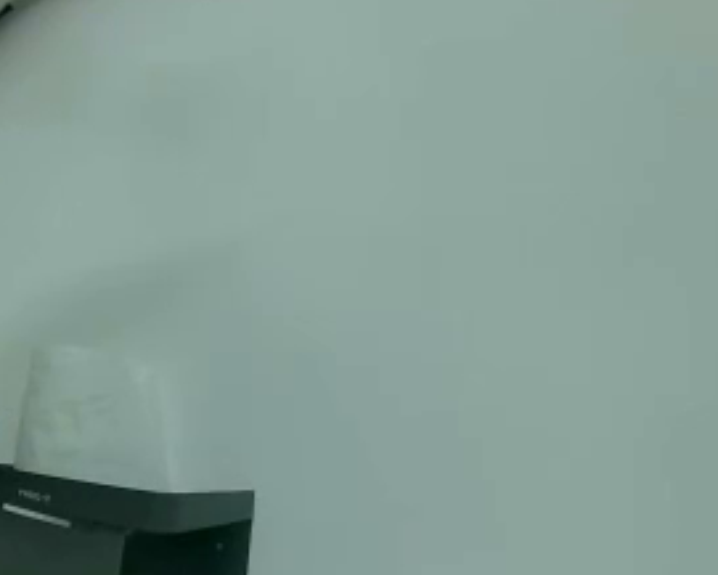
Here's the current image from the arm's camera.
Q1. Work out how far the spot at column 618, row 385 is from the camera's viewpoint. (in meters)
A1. ~0.266 m

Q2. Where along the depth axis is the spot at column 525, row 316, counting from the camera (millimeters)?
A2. ~296 mm

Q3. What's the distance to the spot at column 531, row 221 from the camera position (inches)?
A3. ~12.9 in

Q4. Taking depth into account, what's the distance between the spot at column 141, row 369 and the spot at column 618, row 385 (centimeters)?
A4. ~35.8 cm

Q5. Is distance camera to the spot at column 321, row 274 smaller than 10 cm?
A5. nope

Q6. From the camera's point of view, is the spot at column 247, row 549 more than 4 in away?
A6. yep

